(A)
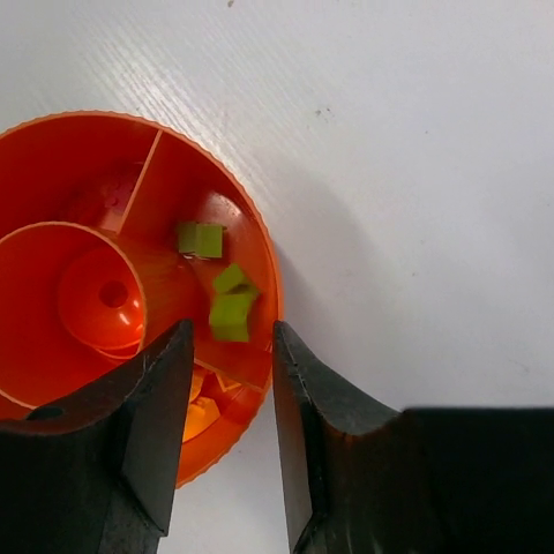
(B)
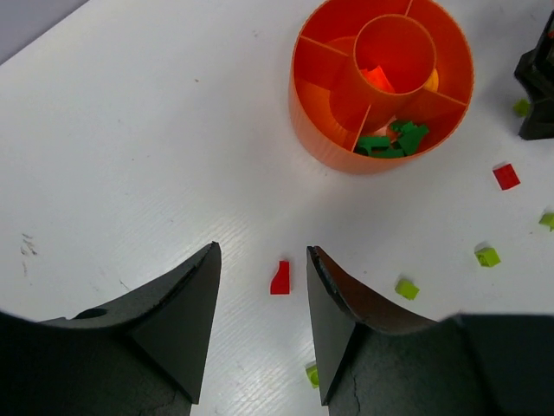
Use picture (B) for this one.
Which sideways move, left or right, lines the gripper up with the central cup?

Right.

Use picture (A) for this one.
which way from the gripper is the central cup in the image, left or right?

Left.

